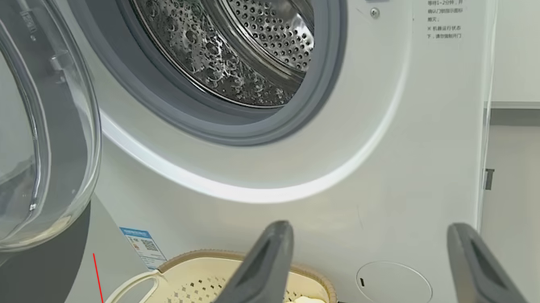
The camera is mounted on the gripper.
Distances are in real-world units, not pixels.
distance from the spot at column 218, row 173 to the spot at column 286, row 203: 0.102 m
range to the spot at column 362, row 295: 0.525 m
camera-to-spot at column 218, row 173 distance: 0.534 m
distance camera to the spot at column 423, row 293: 0.472 m
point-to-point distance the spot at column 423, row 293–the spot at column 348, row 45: 0.322 m
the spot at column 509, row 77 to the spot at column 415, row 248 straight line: 0.615 m
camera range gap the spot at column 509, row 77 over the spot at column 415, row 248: 0.403 m
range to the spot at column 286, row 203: 0.484 m
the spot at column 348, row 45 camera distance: 0.365 m
